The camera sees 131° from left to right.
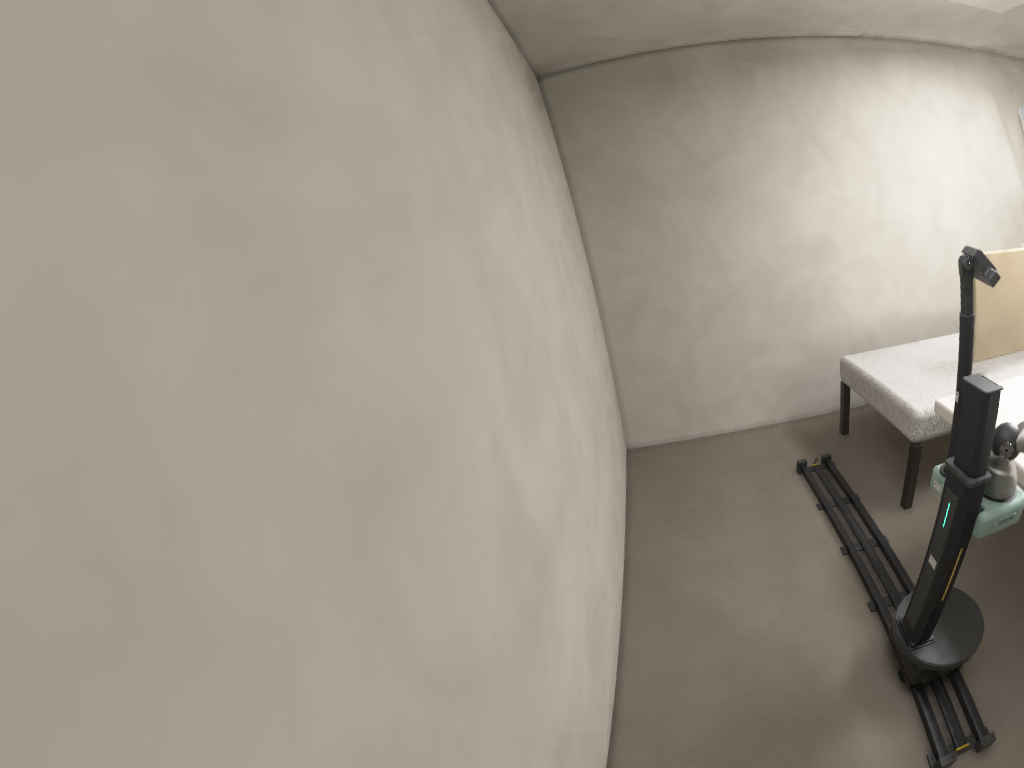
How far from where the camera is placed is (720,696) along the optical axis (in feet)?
4.41

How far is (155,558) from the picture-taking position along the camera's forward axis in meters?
0.19

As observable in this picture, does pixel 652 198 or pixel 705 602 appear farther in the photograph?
pixel 652 198

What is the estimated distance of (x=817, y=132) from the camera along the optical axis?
2.38 meters

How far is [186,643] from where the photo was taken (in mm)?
190

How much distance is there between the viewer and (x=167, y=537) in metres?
0.20

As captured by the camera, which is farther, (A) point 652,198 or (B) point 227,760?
(A) point 652,198

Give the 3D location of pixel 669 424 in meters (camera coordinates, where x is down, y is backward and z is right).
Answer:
(0.324, -3.421, 1.259)

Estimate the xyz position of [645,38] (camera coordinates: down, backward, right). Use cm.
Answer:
(-228.5, -225.3, 88.3)

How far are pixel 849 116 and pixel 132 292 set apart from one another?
155.23 inches

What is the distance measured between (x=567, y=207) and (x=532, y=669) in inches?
99.32

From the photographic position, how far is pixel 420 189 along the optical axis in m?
0.63

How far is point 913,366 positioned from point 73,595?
11.107ft

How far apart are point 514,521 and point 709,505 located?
2227 millimetres

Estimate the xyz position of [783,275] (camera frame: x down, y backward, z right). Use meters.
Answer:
(-0.800, -2.819, 2.003)

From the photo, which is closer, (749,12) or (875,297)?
(749,12)

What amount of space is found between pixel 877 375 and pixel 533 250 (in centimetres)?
234.9

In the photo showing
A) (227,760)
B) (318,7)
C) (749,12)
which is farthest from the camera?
(749,12)

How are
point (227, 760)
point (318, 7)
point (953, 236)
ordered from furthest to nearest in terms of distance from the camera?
point (953, 236)
point (318, 7)
point (227, 760)

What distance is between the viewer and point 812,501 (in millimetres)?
2219

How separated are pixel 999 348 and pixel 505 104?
120.47 inches

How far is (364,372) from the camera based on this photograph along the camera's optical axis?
17.30 inches

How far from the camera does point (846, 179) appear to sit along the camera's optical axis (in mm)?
2431
